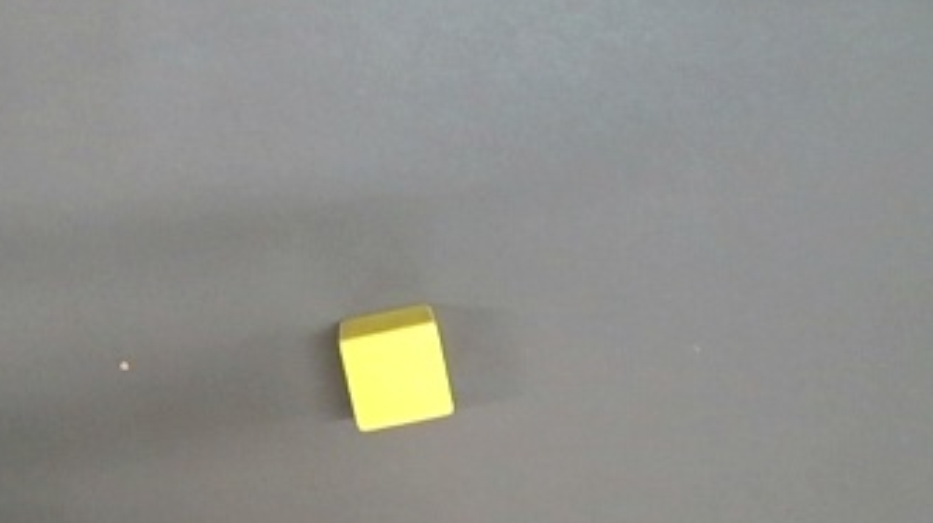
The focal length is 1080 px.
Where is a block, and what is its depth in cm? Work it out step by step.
Position in the image: (391, 351)
Endpoints: (348, 377), (443, 358)
Apparent size = √((443 - 348)² + (377 - 358)²) = 97 px
Actual size ≈ 4.9 cm
Distance = focal length × actual size / apparent size = 1080 × 4.9 / 97 = 54.6 cm
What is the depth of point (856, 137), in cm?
55.8
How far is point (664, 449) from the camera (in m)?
0.59
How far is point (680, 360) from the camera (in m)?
0.58
